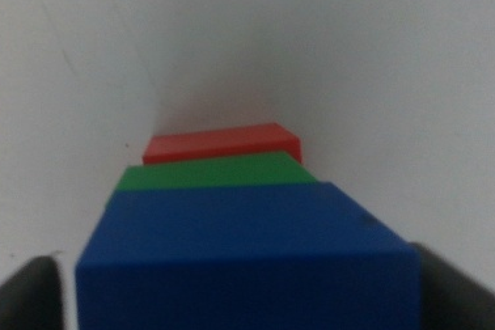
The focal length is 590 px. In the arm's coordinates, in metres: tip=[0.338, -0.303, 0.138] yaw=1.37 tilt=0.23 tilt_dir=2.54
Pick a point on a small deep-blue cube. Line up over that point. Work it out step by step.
Small deep-blue cube: pixel (253, 279)
Where the gripper would land: (230, 294)
Gap right in the image ≈ 0.002 m
Gap up in the image ≈ 0.011 m
Image right, in the arm's axes = (cos(yaw), sin(yaw)) = (cos(1.37), sin(1.37)) = (0.199, 0.980)
Image up, in the arm's axes = (-sin(yaw), cos(yaw)) = (-0.980, 0.199)
Move = gap right × image right + gap up × image up = 0.002 × (0.199, 0.980) + 0.011 × (-0.980, 0.199) = (-0.010, 0.004) m
Goal = tip + move = (0.338, -0.303) + (-0.010, 0.004) = (0.328, -0.299) m
Length of the move = √((-0.010)² + 0.004²) = 0.011 m
Already lined up (within 0.02 m)? 0.011 < 0.02, so yes
